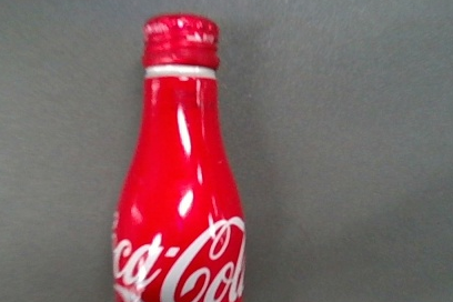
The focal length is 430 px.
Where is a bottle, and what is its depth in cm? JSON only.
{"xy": [179, 227], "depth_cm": 13.5}
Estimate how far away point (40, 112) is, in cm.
18.8
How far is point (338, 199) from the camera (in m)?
0.194
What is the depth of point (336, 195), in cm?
19.4
